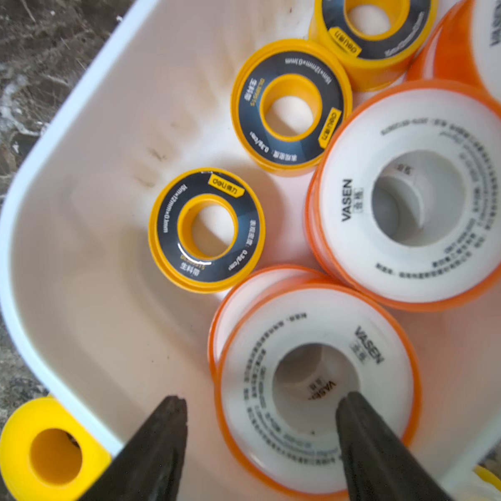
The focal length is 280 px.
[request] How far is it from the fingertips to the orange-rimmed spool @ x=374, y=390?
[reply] 39 mm
